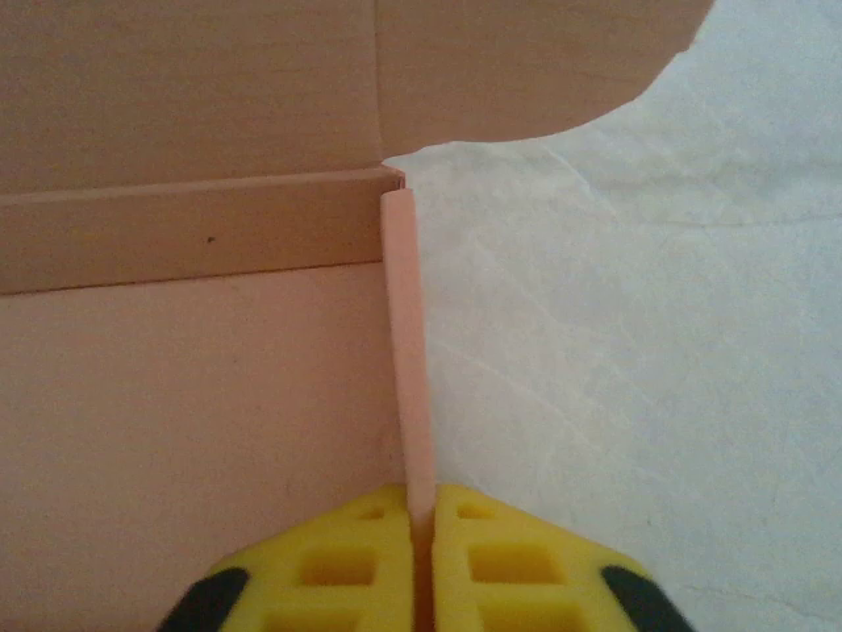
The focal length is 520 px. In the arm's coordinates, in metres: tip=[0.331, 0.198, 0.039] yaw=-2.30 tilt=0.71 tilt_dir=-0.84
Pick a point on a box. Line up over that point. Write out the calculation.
Box: at (191, 138)
Going straight down, the gripper lands at: (410, 496)
Error right in the picture: about -0.040 m
Error up in the picture: about 0.063 m
Picture right, in the arm's axes = (cos(yaw), sin(yaw)) = (cos(-2.30), sin(-2.30)) = (-0.666, -0.746)
Picture up, in the arm's axes = (-sin(yaw), cos(yaw)) = (0.746, -0.666)
Move = error right * picture right + error up * picture up = -0.040 * (-0.666, -0.746) + 0.063 * (0.746, -0.666) = (0.074, -0.012) m
New position = tip + move = (0.331, 0.198) + (0.074, -0.012) = (0.405, 0.186) m
Distance to move = sqrt(0.074^2 + (-0.012)^2) = 0.075 m
Lined up before the move (within 0.02 m)? 0.075 >= 0.02, so no
